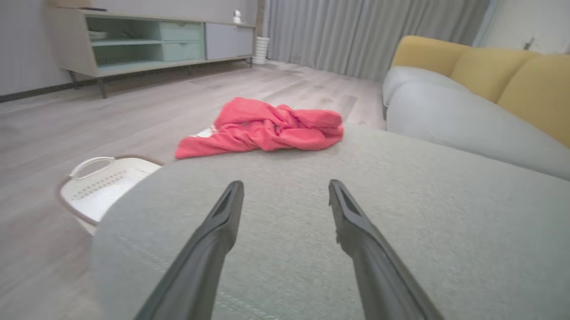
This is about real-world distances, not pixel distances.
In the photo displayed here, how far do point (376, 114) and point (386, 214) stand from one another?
1.834m

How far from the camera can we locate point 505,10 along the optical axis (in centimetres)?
212.9

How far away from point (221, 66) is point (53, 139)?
2163mm

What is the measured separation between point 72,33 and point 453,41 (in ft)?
13.312

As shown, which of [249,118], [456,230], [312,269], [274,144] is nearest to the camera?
[312,269]

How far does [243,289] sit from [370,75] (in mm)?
3874

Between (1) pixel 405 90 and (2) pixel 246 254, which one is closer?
(2) pixel 246 254

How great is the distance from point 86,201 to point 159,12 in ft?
6.713

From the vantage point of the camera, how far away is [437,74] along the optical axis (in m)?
1.997

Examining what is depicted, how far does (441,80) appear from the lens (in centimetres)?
164.2

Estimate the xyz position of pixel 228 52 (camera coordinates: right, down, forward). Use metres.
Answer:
(-0.624, -1.299, 2.374)

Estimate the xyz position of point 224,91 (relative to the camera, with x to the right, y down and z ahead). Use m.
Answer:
(-0.523, -0.675, 1.872)

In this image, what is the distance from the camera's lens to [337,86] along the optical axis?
2.626 meters

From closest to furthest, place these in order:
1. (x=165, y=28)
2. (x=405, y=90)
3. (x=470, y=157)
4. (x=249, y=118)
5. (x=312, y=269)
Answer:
1. (x=312, y=269)
2. (x=249, y=118)
3. (x=470, y=157)
4. (x=405, y=90)
5. (x=165, y=28)

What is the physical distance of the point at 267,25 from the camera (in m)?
3.586

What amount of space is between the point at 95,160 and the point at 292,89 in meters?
1.919

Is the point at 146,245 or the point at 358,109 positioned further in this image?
the point at 358,109

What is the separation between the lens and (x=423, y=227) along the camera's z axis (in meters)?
0.244

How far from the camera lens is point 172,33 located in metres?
1.698

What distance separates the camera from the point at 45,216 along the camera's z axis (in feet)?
2.032

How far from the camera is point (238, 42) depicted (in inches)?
97.95

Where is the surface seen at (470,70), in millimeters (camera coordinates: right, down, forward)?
(1630, -872, 1842)

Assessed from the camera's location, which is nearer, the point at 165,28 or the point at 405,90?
the point at 405,90
